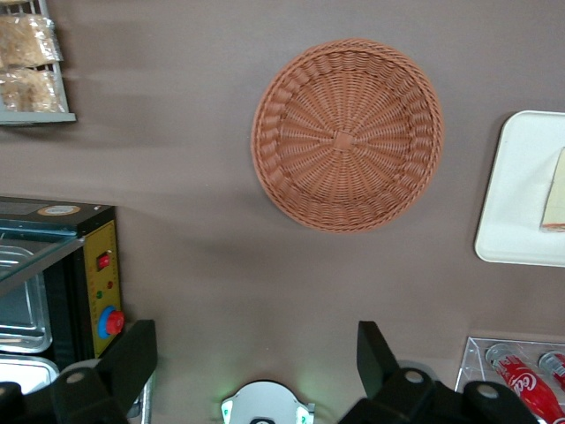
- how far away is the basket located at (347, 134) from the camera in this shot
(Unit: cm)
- about 56.5 cm
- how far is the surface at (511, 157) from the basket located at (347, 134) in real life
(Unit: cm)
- about 28.3 cm
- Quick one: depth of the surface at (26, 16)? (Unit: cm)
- about 50.6 cm
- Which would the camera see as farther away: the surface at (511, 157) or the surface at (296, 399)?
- the surface at (296, 399)
